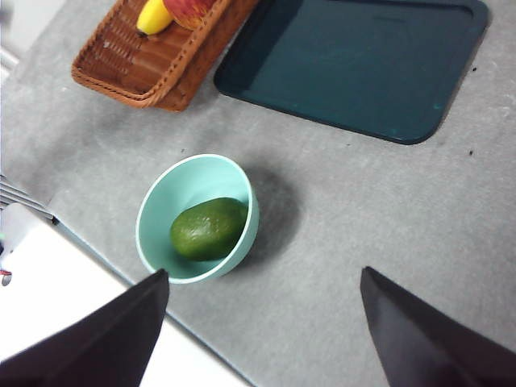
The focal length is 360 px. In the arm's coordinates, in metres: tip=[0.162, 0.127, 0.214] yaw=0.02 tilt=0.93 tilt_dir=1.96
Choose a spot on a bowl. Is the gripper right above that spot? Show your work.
Bowl: pixel (173, 193)
Where the gripper would land: (373, 337)
Gap right in the image ≈ -0.171 m
Gap up in the image ≈ 0.135 m
Image right, in the arm's axes = (cos(yaw), sin(yaw)) = (cos(0.02), sin(0.02)) = (1.000, 0.020)
Image up, in the arm's axes = (-sin(yaw), cos(yaw)) = (-0.020, 1.000)
Move = gap right × image right + gap up × image up = -0.171 × (1.000, 0.020) + 0.135 × (-0.020, 1.000) = (-0.174, 0.132) m
New position = tip + move = (0.162, 0.127) + (-0.174, 0.132) = (-0.012, 0.259) m
Distance to move = √((-0.174)² + 0.132²) = 0.218 m
Lined up (within 0.02 m)? 0.218 ≥ 0.02, so no
